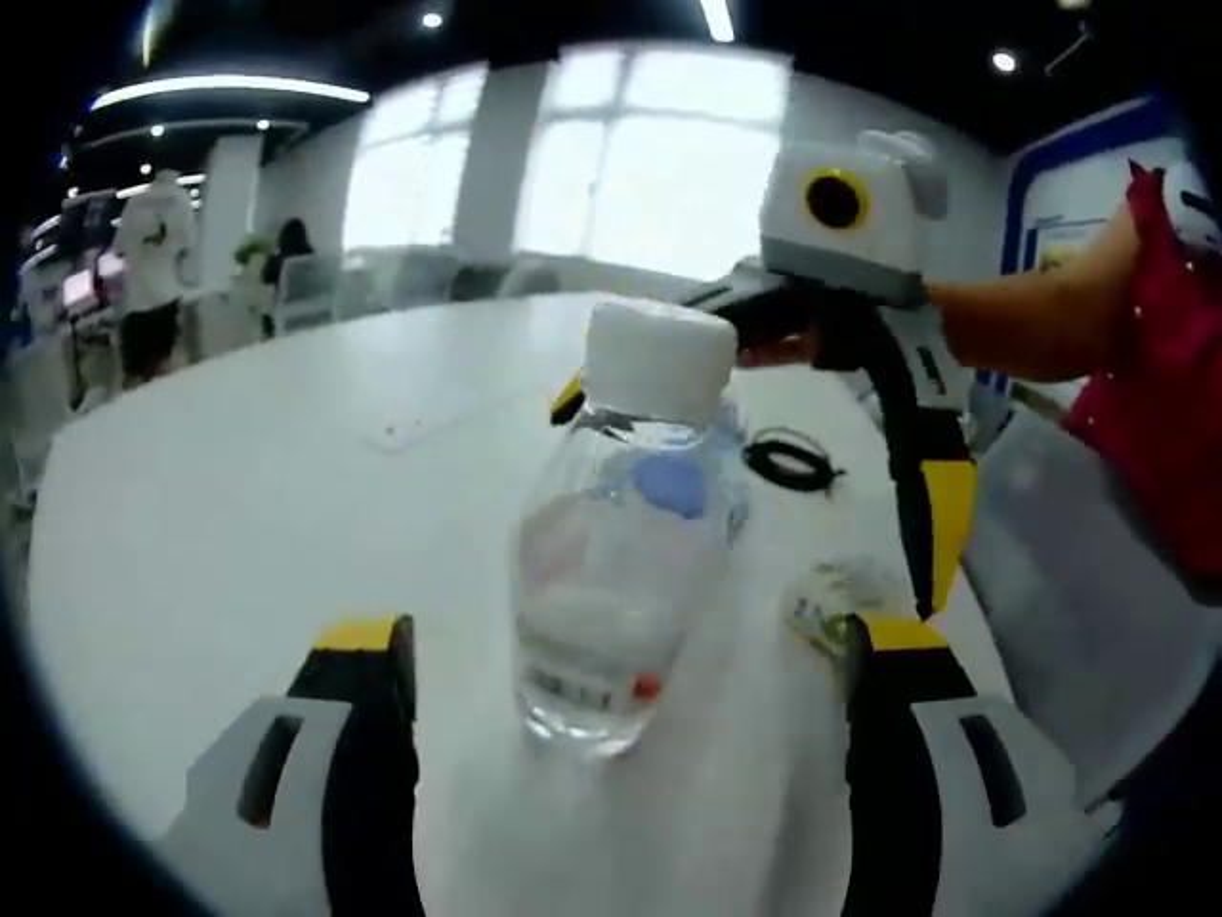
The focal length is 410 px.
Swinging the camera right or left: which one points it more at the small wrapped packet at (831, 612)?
right
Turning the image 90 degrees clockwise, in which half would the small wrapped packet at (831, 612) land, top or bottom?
bottom
